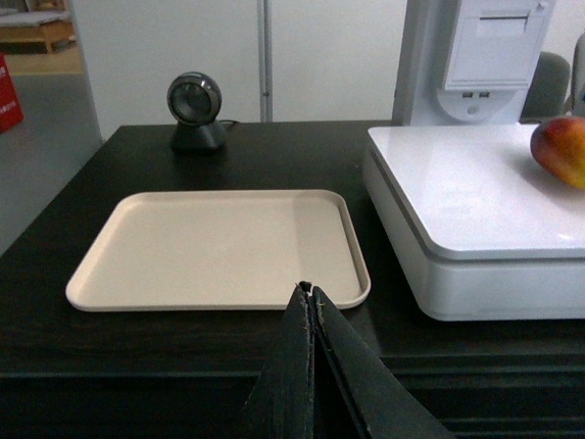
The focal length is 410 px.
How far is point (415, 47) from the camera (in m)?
0.600
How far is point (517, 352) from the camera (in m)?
0.351
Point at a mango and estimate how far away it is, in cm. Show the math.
Pixel: (563, 151)
Edges: (558, 116), (558, 179)
Span in the image = 179 - 116 = 63 px
Actual span ~ 6.6 cm
Distance from the camera = focal length * actual span / span in the image = 410 * 6.6 / 63 = 43.0 cm
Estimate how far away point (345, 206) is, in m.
0.529
